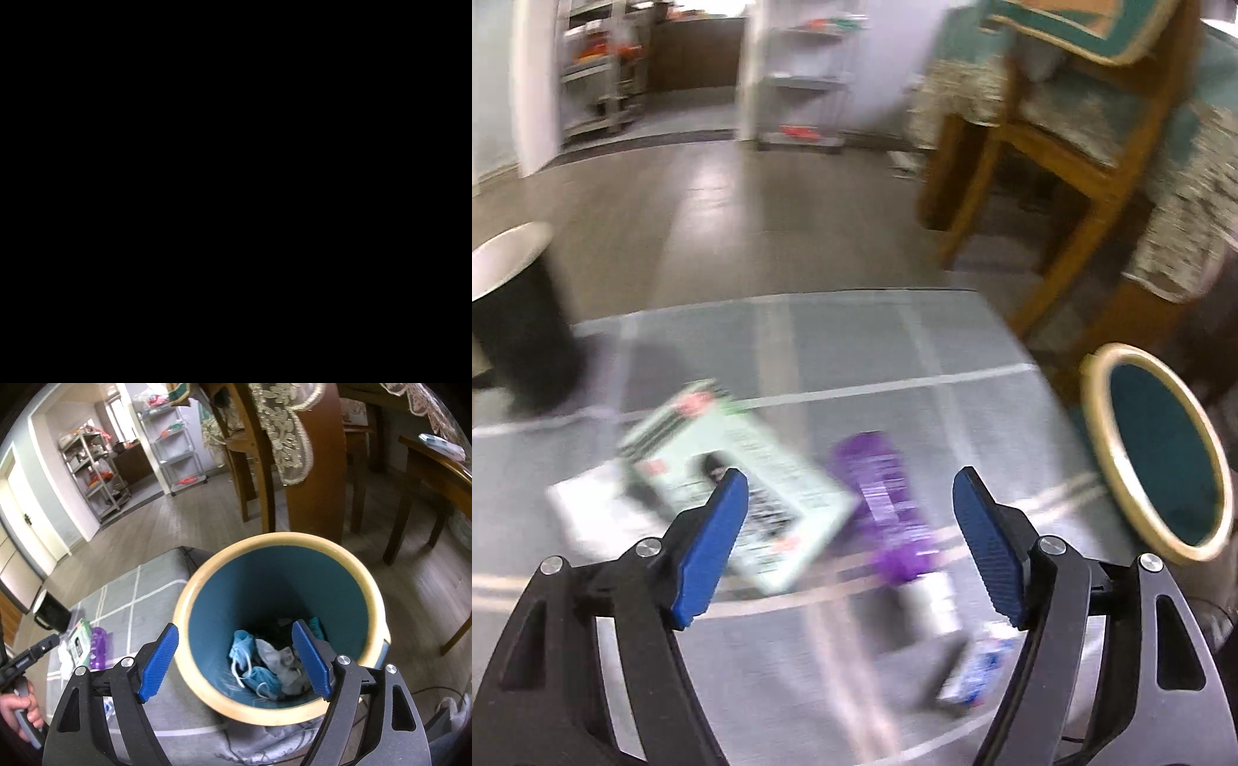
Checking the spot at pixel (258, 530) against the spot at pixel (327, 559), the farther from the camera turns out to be the spot at pixel (258, 530).
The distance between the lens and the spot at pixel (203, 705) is 7 in.
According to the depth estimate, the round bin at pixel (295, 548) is 11 in from the camera.
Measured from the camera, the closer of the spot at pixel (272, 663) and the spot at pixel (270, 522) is the spot at pixel (272, 663).
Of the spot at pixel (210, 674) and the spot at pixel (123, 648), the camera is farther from the spot at pixel (123, 648).
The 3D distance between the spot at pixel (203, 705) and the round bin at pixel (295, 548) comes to 10 in.
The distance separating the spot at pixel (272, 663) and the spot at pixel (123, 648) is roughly 10 in.
